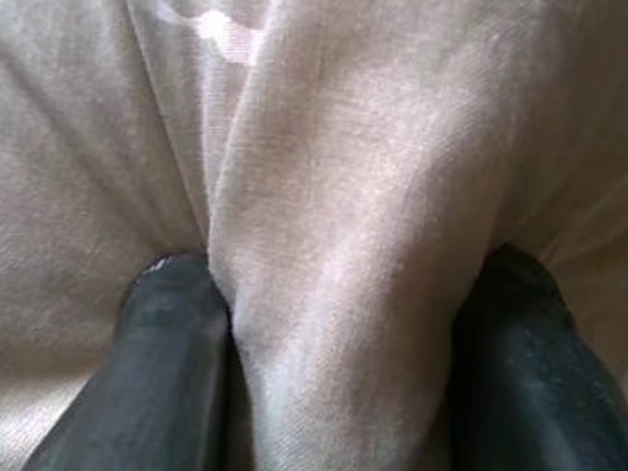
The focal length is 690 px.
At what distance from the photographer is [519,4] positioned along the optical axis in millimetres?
65

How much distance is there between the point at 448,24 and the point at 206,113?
3.0 centimetres

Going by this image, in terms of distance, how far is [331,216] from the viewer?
7.0cm

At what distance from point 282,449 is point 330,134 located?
0.109 feet

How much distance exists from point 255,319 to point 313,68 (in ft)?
0.090

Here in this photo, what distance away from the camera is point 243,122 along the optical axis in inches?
2.95

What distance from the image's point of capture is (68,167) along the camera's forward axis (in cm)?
8.8

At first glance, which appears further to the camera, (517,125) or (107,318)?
(107,318)

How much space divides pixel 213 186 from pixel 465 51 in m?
0.034

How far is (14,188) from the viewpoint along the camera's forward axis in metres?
0.086

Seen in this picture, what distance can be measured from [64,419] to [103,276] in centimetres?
3.1

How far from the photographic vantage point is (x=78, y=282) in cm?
8.8

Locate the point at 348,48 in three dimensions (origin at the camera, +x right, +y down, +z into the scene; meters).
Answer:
(0.004, -0.019, 0.070)

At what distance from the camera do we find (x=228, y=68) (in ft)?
0.259

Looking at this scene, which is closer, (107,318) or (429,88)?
(429,88)

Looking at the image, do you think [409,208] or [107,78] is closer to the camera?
[409,208]

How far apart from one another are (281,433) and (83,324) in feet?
0.114

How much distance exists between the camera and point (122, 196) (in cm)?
8.9

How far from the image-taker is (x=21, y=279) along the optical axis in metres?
0.086

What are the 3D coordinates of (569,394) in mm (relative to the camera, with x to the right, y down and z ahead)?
(23, 15, 61)

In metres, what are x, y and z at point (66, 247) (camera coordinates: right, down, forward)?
(-0.032, 0.002, 0.087)
